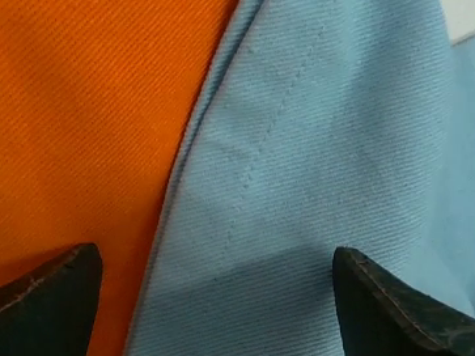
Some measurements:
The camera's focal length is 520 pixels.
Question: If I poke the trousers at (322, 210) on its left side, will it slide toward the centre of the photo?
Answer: No.

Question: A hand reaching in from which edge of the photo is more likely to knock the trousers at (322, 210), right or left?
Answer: Right.

